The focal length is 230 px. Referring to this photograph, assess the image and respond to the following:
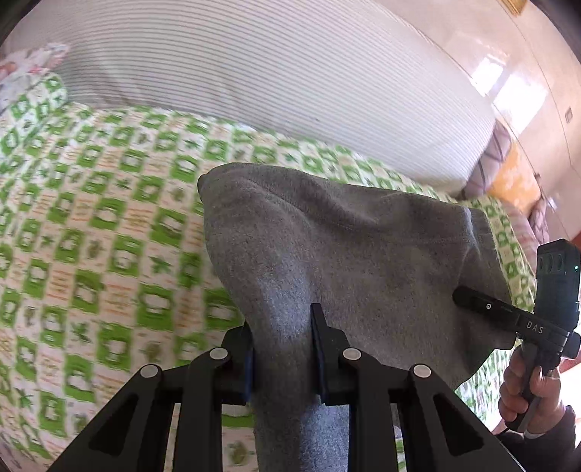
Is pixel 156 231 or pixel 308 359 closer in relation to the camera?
pixel 308 359

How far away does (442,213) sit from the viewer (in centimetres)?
18.7

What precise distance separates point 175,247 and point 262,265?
0.16 metres

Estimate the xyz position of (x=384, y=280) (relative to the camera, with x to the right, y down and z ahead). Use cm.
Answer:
(6.9, 3.2, 15.9)

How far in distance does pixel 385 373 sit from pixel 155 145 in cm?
35.7

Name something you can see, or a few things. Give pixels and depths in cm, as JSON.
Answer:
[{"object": "grey fleece pants", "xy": [348, 250], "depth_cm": 16.5}, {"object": "green-and-white patterned bed cover", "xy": [98, 258], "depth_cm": 18.1}, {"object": "large white striped pillow", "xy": [273, 80], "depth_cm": 35.8}]

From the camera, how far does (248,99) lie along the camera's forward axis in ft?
1.25

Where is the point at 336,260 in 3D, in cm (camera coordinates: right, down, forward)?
(3.1, 1.6, 15.5)

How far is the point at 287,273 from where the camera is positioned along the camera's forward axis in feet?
0.40

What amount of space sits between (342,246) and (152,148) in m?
0.29

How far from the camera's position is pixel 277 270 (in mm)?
119

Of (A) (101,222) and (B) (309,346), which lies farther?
(A) (101,222)

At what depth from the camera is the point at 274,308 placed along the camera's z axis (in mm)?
103

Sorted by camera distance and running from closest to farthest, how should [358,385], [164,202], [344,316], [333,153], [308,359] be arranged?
1. [358,385]
2. [308,359]
3. [344,316]
4. [164,202]
5. [333,153]

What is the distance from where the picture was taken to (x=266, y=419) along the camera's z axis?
2.95 inches

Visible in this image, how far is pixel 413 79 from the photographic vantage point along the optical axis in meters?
0.37

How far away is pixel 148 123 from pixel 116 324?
29.8cm

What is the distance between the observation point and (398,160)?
1.725 ft
